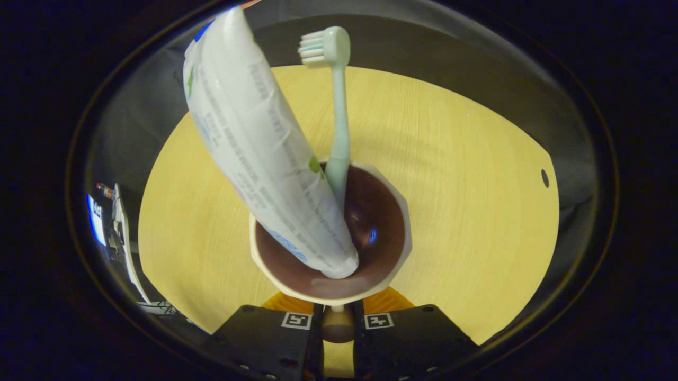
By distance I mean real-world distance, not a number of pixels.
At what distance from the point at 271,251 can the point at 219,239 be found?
0.16 metres

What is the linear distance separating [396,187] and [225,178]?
0.22m

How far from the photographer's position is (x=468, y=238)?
0.17 metres

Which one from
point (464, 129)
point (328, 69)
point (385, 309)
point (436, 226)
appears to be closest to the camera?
point (385, 309)

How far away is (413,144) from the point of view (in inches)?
7.73

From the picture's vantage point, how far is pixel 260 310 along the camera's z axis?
0.198 feet

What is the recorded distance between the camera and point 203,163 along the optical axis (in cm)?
20.1

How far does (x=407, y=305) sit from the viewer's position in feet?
0.23

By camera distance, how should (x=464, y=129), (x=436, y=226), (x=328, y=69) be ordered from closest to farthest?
(x=436, y=226) < (x=464, y=129) < (x=328, y=69)

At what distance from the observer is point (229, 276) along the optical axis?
16.3cm

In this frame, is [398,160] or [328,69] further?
[328,69]

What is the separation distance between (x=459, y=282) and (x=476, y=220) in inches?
3.82

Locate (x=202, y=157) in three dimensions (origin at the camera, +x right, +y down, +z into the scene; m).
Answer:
(-0.231, -0.072, 0.204)

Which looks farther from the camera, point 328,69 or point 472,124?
point 328,69

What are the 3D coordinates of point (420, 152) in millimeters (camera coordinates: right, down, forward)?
(102, -63, 194)

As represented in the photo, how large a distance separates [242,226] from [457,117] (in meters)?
0.38

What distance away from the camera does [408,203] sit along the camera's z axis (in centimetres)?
18.0

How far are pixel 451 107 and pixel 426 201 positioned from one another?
0.702 feet

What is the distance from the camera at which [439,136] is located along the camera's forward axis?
19.9 cm

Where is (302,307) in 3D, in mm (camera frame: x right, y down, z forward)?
(-21, 69, 71)

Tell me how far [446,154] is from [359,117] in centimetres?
13.2

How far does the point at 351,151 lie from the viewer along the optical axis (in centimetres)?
19.5
